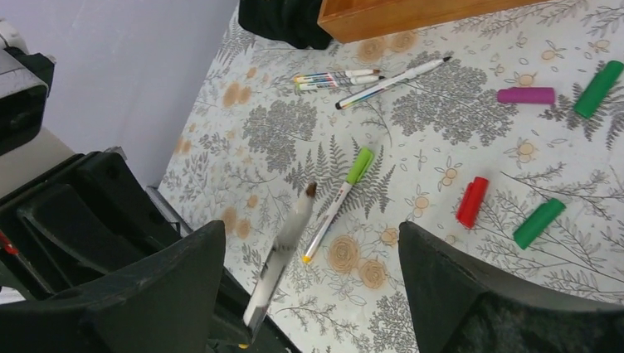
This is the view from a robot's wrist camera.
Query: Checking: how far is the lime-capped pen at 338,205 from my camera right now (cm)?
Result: Around 38.4 cm.
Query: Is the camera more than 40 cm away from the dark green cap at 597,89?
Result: No.
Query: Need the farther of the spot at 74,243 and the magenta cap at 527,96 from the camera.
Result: The magenta cap at 527,96.
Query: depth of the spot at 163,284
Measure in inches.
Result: Around 3.4 in.
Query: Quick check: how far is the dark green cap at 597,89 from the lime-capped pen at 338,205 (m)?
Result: Around 0.237 m.
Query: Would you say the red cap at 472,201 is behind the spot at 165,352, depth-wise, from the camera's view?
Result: Yes.
